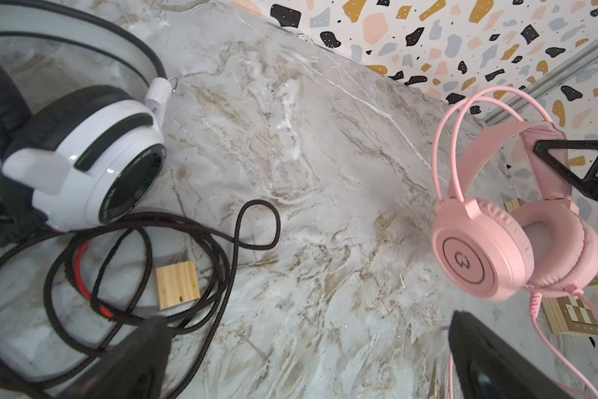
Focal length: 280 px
Turn the photo upside down with a half-turn. Is the small wooden block located at (177, 280) then to the right or left of the white headset? Answer: Left.
Suppose the camera were aimed squarely at the white headset. Which way, left or right, should it pan to center the small wooden block located at (177, 280)? Answer: Right.
A card covers exactly one half of the image, right or left. Which half must it be if the ear cup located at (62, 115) is hidden? Answer: Left.
Seen from the wrist camera, if the arm fetches the ear cup and brings it back to the gripper's starting point, is the trip out a move to the left? Answer: Yes.
